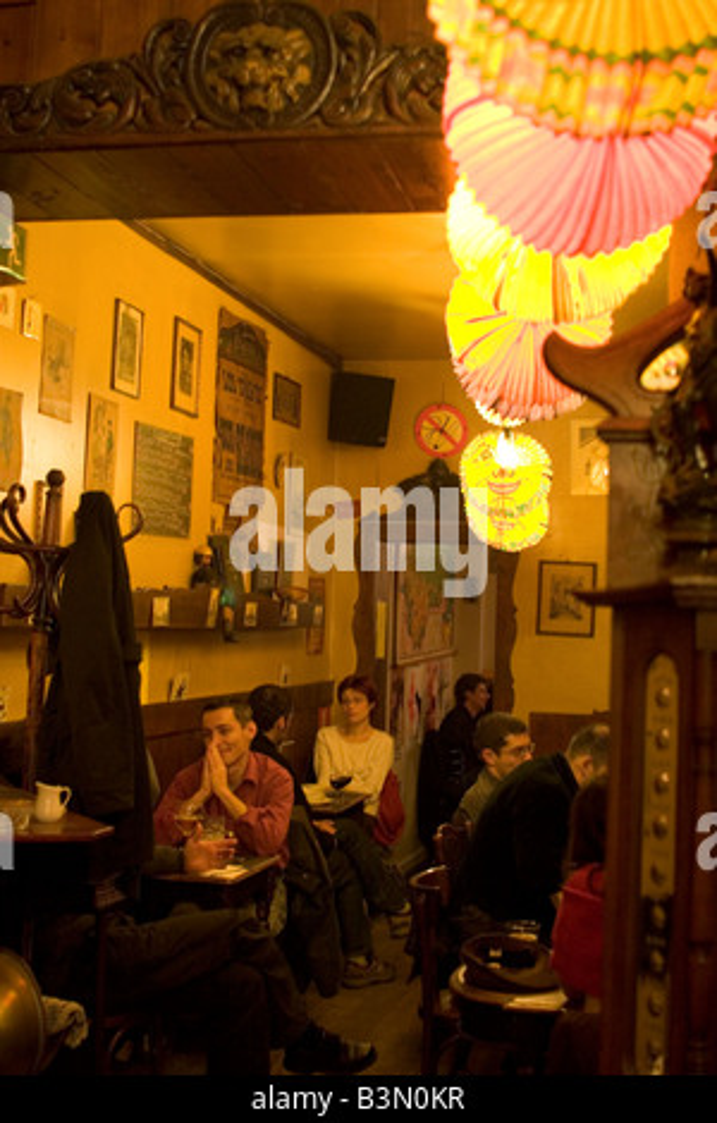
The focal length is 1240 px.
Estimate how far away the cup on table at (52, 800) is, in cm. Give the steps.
Endpoints: (47, 783), (47, 823)
Physical size ≈ 11.5 cm
Apparent size = 823 - 783 = 40 px
Depth = focal length · physical size / apparent size = 1240 · 11.5 / 40 = 356.5 cm
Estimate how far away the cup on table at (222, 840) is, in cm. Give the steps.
Endpoints: (207, 814), (231, 863)
Physical size ≈ 20.5 cm
Apparent size = √((231 - 207)² + (863 - 814)²) = 55 px
Depth = focal length · physical size / apparent size = 1240 · 20.5 / 55 = 462.2 cm
